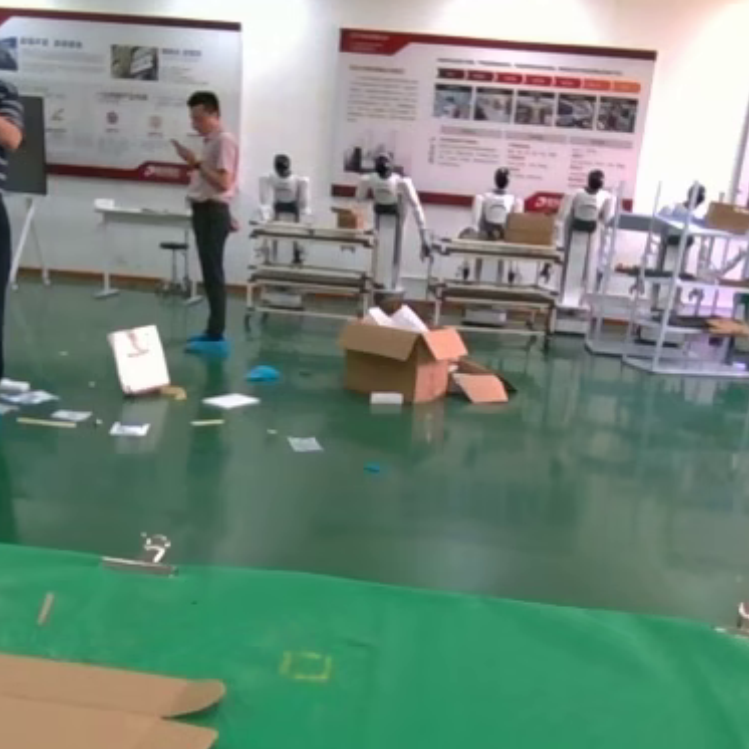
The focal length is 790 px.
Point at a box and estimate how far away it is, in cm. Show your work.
Location: (386, 358)
Endpoints: (346, 357), (448, 367)
Apparent size = √((448 − 346)² + (367 − 357)²) = 102 px
Actual size ≈ 58.6 cm
Depth = focal length × actual size ÷ apparent size = 790 × 58.6 ÷ 102 = 453.9 cm
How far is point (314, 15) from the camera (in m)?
5.387
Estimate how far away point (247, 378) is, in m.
4.676
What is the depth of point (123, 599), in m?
0.709
